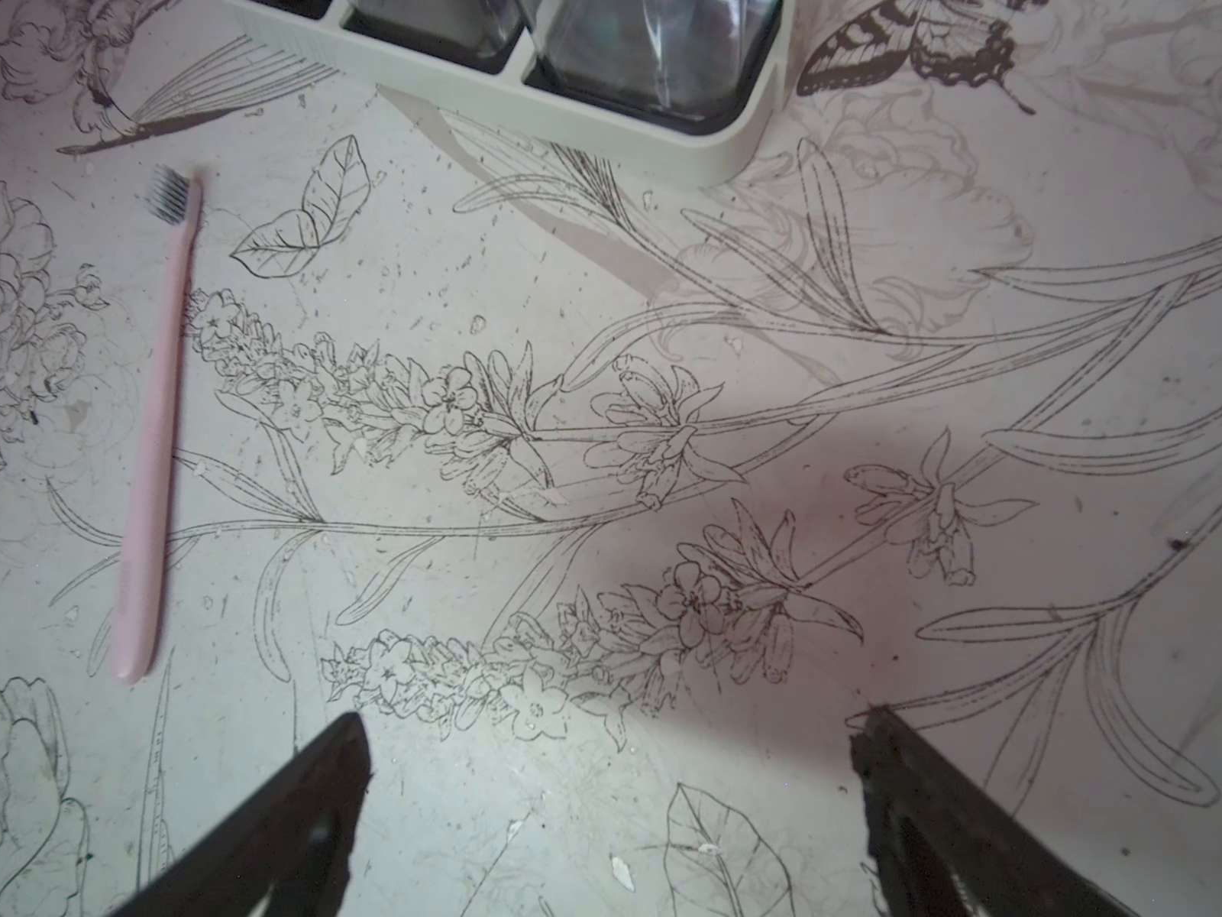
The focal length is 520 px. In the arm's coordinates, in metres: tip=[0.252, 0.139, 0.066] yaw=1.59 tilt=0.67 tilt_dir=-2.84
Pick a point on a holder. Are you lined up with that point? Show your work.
Holder: pixel (606, 126)
Going straight down, the gripper lands at: (658, 671)
Gap right in the image ≈ -0.012 m
Gap up in the image ≈ 0.154 m
Image right, in the arm's axes = (cos(yaw), sin(yaw)) = (cos(1.59), sin(1.59)) = (-0.019, 1.000)
Image up, in the arm's axes = (-sin(yaw), cos(yaw)) = (-1.000, -0.019)
Move = gap right × image right + gap up × image up = -0.012 × (-0.019, 1.000) + 0.154 × (-1.000, -0.019) = (-0.154, -0.015) m
Goal = tip + move = (0.252, 0.139) + (-0.154, -0.015) = (0.098, 0.124) m
Distance to move = √((-0.154)² + (-0.015)²) = 0.155 m
Lined up (within 0.02 m)? 0.155 ≥ 0.02, so no
